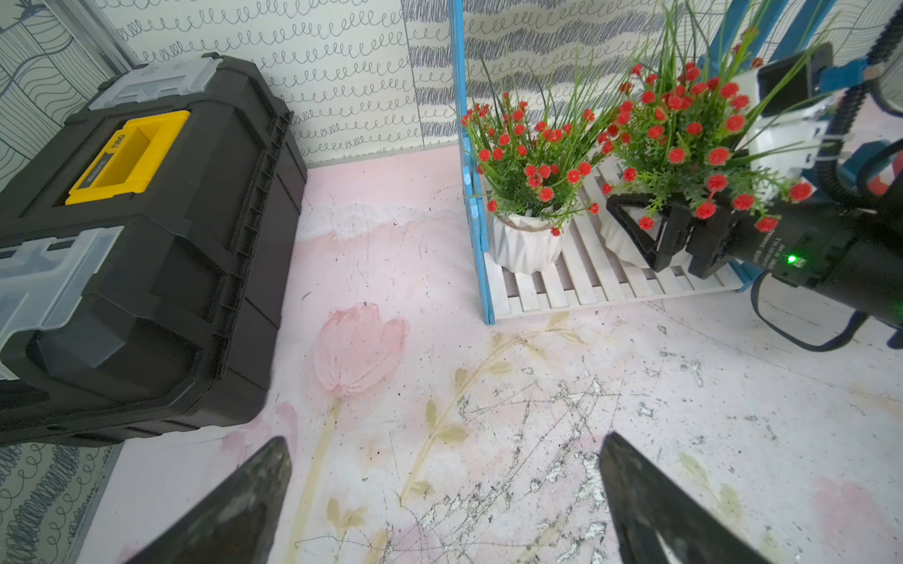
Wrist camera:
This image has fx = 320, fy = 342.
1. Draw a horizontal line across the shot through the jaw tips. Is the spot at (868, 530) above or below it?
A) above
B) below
B)
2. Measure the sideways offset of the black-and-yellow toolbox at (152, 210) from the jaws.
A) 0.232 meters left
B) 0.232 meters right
A)
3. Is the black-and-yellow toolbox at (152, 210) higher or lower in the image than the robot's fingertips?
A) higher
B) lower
A)
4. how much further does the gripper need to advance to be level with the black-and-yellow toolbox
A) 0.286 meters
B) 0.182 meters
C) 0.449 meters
B)
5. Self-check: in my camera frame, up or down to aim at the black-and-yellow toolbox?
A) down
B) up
B)
